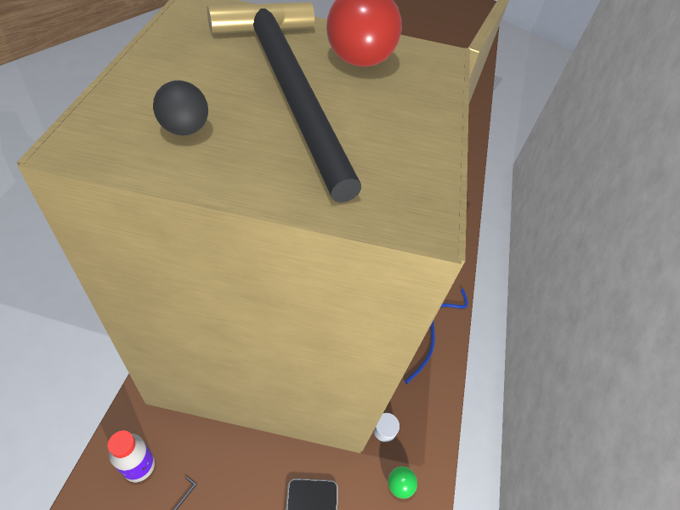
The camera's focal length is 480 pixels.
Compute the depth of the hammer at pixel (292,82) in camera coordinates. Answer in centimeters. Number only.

42.5

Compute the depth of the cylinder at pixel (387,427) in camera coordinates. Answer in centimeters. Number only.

73.4

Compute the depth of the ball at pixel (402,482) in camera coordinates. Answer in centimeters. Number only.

67.2

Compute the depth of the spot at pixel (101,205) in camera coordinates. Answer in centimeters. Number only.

37.5

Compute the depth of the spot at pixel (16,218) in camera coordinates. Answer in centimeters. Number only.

179.5

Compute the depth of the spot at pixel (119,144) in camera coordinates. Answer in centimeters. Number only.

38.5

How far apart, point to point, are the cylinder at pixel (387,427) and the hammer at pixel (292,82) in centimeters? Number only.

53.4

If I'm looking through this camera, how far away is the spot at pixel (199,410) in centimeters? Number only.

71.1

